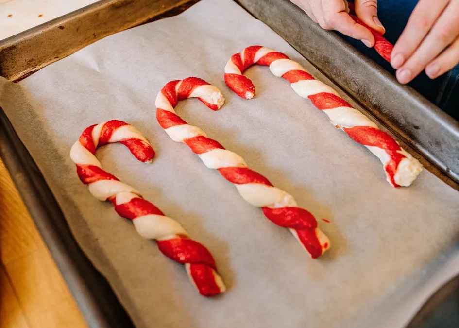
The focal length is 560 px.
[request] hey which is further back, point 122,96 or point 396,200
[A] point 396,200
[B] point 122,96
[reply] B
[request] what depth is point 223,82 at
[A] 27.8 centimeters
[B] 51.7 centimeters
[reply] B
[request] Say the depth of the twisted dough rope at pixel 327,104.
[A] 47.2 centimeters
[B] 28.4 centimeters
[C] 78.5 centimeters
[reply] A
[request] From this vantage point, how far off is point 195,157?
[A] 27.8 centimeters
[B] 16.5 centimeters
[C] 46.6 centimeters
[reply] C
